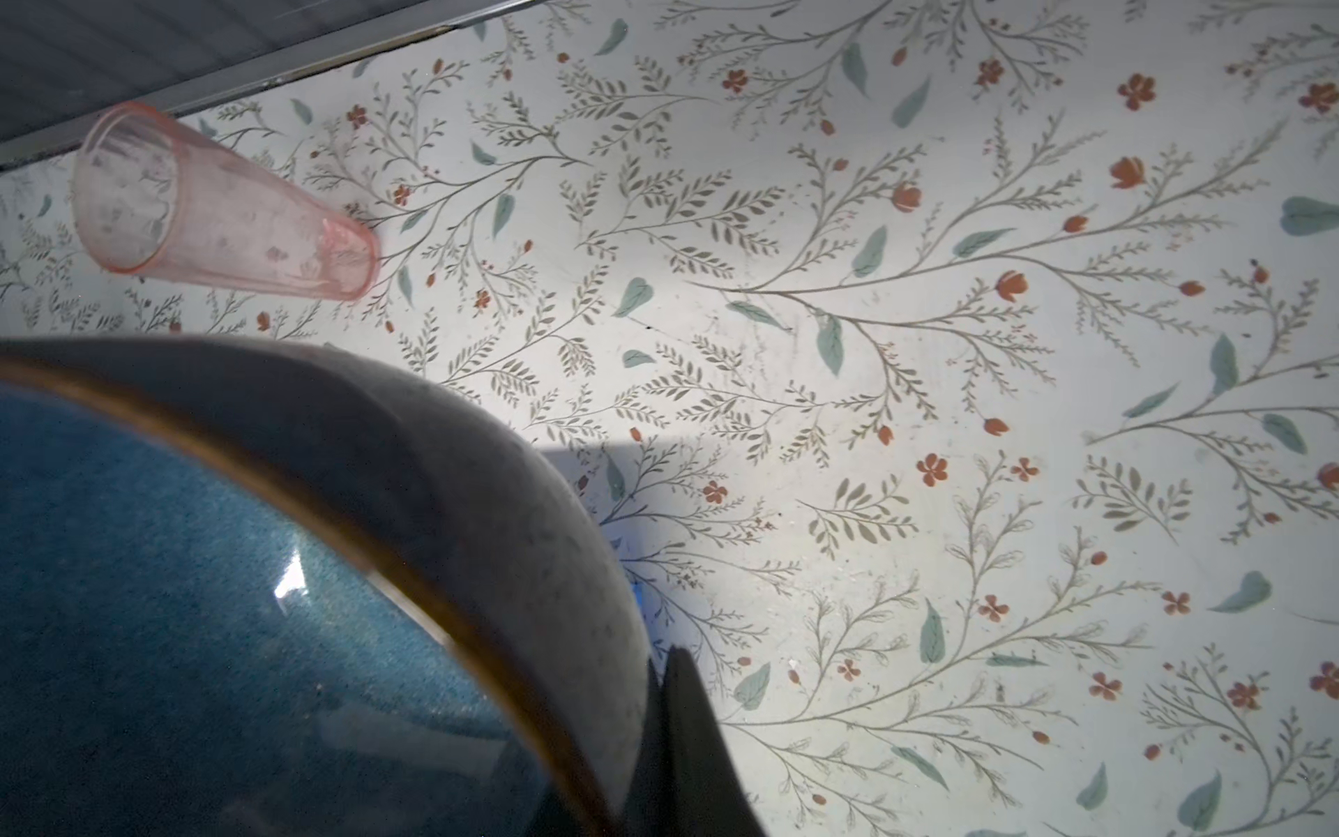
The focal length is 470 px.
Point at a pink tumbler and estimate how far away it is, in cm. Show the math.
Location: (183, 213)
Opposite edges: (190, 282), (253, 163)
Apparent size = √((253 - 190)² + (282 - 163)²) = 135 px
True size ≈ 7.3 cm
Distance = focal length · true size / apparent size = 470 · 7.3 / 135 = 25.4 cm
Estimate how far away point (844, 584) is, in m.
0.287
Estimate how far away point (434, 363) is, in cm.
36.1
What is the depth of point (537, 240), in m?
0.338
